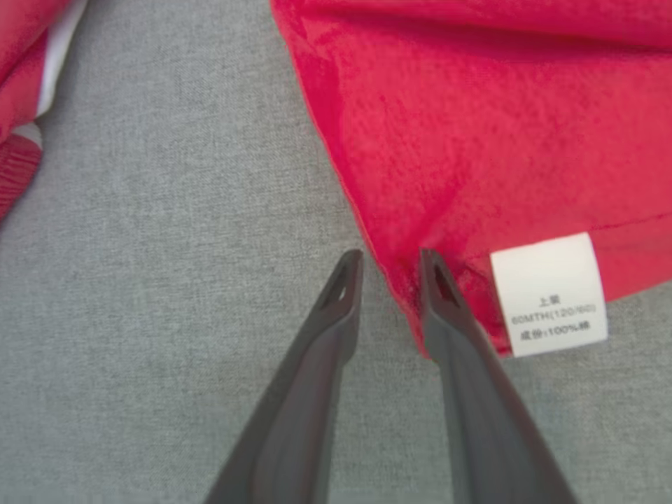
The spot at (228,302) sits 0.135m from the camera.
The depth of the white care label located at (550,295) is 0.086m.
Along the camera's viewing axis, the spot at (666,304) is 0.096m out.
